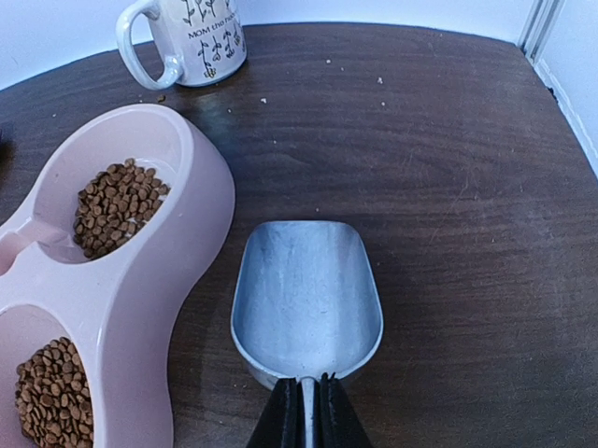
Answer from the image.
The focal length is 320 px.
(1) how far away is the metal scoop seen at (x=306, y=298) from the camera in this shot
Answer in millimetres.
Solution: 131
(2) Hey, which is nearer the camera, the surface at (x=558, y=175) or the surface at (x=475, y=21)?
Solution: surface at (x=558, y=175)
(3) Where along the depth axis is the surface at (x=411, y=159), counting from the camera? Answer in millimetres.
Solution: 232
